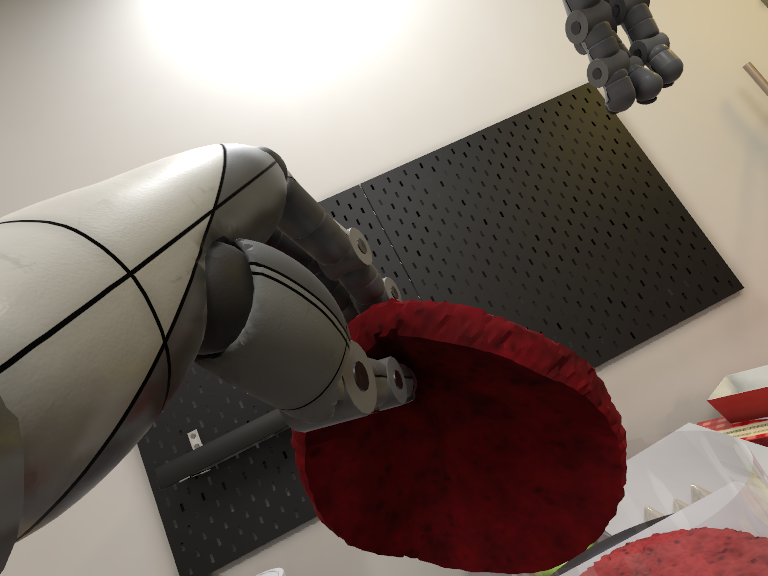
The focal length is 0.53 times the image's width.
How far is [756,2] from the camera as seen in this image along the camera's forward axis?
1056 mm

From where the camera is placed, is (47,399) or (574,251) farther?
(574,251)

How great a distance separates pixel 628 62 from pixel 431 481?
246mm

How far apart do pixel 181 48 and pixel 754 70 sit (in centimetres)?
132.5

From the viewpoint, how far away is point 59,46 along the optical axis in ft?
3.377

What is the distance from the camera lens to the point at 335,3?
1.060m

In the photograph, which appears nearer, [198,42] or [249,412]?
[249,412]

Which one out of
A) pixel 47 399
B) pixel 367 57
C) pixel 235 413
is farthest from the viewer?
pixel 367 57

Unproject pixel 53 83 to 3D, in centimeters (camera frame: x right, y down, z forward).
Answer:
(-79.0, -48.9, 100.1)

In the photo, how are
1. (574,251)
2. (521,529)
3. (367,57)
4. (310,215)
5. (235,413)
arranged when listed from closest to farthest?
(310,215), (521,529), (235,413), (574,251), (367,57)

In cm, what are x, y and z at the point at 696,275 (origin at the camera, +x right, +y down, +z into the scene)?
(64.1, -2.6, 86.0)

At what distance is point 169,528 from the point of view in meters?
0.744

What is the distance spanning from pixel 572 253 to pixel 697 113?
48.3 centimetres

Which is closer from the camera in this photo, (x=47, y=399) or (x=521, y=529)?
(x=47, y=399)

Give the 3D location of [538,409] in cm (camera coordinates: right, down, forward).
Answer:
(6.2, 4.8, 16.7)

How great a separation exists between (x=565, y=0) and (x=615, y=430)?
0.224 meters

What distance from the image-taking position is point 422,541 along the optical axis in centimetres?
21.2

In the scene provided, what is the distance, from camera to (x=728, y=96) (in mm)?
985

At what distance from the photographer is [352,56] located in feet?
3.341

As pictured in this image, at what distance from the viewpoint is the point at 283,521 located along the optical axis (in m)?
0.746

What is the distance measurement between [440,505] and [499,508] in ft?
0.093

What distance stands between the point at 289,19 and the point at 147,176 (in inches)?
46.36

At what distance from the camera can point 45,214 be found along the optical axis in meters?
0.065
